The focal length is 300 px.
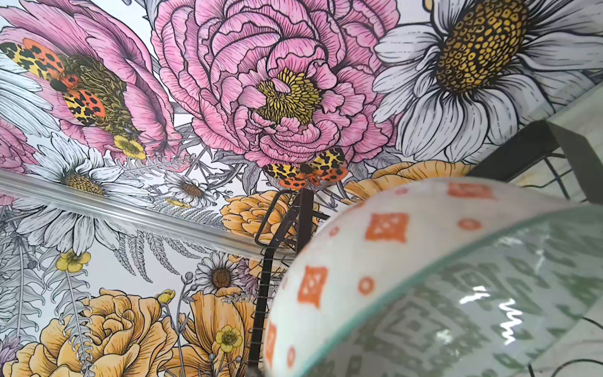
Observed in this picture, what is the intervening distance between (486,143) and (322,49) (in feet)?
0.902

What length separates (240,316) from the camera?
75.0cm

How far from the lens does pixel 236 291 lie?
77.4cm

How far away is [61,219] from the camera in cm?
69.3

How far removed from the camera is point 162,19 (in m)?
0.365

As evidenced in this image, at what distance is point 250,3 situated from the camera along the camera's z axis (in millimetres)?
344

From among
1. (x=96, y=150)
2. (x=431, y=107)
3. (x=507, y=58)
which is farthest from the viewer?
(x=96, y=150)

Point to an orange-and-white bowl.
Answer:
(408, 281)

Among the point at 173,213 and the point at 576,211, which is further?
the point at 173,213

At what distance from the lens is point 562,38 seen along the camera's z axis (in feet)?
1.144

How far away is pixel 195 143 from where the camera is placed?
53.8 centimetres

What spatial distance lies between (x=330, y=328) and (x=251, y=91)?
1.342 ft

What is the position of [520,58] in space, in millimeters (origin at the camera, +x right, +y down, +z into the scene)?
(237, -132, 369)

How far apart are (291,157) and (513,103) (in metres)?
0.312

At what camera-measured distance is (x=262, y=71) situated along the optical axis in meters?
0.409

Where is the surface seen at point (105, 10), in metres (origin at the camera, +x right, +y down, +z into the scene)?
(-0.242, -0.202, 0.361)

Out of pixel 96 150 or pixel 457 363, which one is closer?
pixel 457 363

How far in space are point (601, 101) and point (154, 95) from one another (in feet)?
1.799
